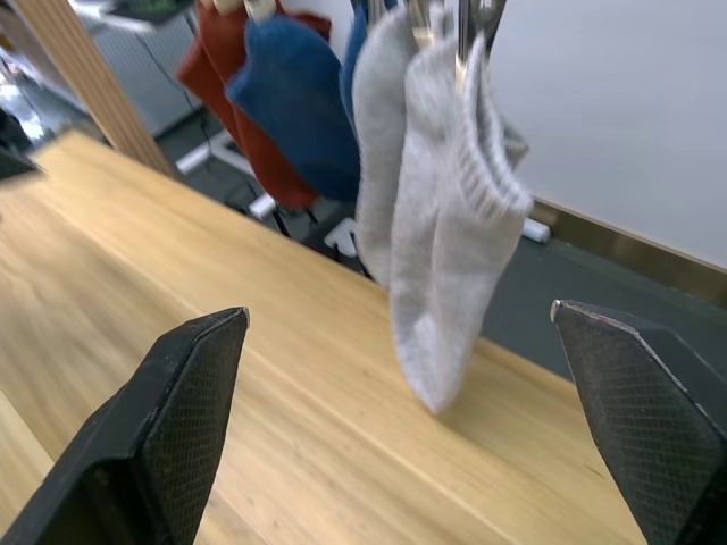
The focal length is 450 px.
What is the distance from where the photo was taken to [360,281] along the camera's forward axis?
38.1 cm

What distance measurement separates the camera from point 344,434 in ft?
0.975

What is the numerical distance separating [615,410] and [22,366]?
0.450 metres

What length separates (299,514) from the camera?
0.886ft

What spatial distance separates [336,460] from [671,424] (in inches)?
9.96

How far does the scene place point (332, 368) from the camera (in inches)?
13.01

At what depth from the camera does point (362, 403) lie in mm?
309

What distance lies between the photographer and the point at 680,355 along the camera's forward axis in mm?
69

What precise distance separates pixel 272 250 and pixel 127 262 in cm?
14.6

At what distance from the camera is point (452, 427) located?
289 millimetres

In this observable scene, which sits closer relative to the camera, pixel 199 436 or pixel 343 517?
pixel 199 436

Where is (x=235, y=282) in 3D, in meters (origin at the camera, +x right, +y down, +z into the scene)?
(-0.117, 0.011, 0.396)

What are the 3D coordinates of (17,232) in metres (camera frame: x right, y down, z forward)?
(-0.396, -0.042, 0.493)

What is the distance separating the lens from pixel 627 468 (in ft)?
0.250

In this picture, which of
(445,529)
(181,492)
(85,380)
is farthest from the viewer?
(85,380)

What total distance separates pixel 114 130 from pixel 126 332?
1.030 feet

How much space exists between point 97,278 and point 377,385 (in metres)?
0.296

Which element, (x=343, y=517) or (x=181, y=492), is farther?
(x=343, y=517)

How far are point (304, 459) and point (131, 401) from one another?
0.251 metres

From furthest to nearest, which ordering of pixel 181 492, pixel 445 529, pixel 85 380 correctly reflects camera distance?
pixel 85 380, pixel 445 529, pixel 181 492

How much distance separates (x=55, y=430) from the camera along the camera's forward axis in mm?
330

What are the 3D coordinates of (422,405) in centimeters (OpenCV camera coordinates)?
(3.8, 9.3, 30.2)
